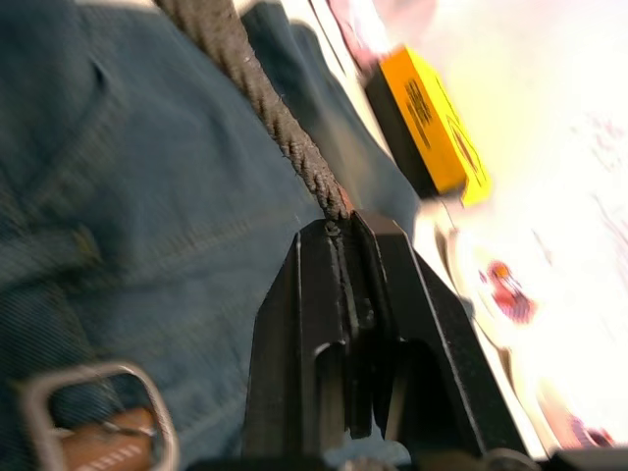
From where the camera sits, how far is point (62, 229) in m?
0.15

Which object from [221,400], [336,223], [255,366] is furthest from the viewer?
[221,400]

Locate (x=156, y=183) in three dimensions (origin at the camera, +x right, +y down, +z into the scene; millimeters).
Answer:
(-83, -26, 203)

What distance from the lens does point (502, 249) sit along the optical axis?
578 millimetres

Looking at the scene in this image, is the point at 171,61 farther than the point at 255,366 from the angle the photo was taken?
Yes

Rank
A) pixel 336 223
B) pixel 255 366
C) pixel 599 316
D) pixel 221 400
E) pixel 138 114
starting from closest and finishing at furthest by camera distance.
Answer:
1. pixel 255 366
2. pixel 336 223
3. pixel 221 400
4. pixel 138 114
5. pixel 599 316

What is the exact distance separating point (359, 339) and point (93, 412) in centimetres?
11.1

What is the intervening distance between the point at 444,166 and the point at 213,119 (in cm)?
32.4

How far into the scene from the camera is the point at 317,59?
421 mm

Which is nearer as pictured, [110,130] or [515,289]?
[110,130]

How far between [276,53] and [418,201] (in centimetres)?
25.8

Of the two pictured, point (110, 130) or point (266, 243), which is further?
point (266, 243)

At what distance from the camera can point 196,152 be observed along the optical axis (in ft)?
0.78

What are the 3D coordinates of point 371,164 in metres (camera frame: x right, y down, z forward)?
(0.066, -0.080, 0.451)

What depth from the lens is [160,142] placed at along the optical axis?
8.57 inches

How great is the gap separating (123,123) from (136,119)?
12 mm

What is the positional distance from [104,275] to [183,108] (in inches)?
5.19

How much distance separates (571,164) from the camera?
1.759ft

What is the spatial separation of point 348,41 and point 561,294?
481 millimetres

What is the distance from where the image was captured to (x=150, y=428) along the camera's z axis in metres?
0.14

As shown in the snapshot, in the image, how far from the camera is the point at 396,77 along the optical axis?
519 mm

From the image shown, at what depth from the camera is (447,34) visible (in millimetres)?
625

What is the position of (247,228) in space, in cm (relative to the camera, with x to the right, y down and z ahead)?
(-4.2, -0.3, 24.4)
